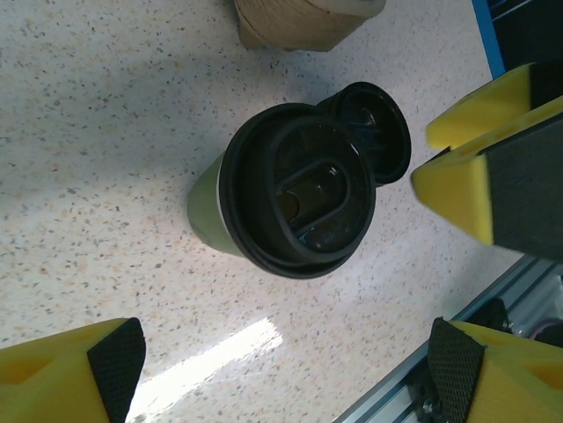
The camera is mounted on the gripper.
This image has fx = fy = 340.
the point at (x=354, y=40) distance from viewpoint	0.368 m
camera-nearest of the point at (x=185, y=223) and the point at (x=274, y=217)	the point at (x=274, y=217)
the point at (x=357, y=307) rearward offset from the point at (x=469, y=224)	0.204 m
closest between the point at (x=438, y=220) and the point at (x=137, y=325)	the point at (x=137, y=325)
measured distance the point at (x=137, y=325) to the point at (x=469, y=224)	0.119 m
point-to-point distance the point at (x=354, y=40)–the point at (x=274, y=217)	0.302 m
